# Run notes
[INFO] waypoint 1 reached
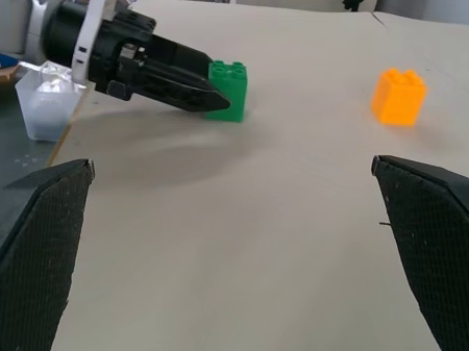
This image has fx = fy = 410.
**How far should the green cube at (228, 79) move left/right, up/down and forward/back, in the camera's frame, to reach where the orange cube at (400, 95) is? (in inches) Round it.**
right 6, down 0 and forward 1

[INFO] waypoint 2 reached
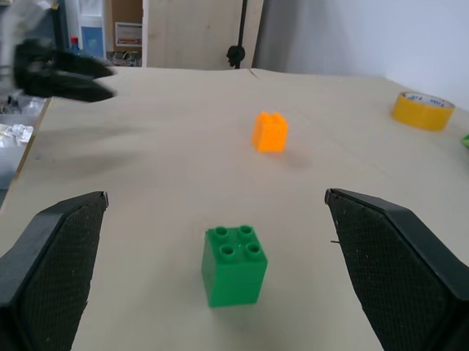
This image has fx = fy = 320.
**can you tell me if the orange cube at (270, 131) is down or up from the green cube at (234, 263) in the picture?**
up

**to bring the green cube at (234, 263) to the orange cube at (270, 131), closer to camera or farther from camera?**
farther

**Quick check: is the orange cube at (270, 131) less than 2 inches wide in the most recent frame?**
yep

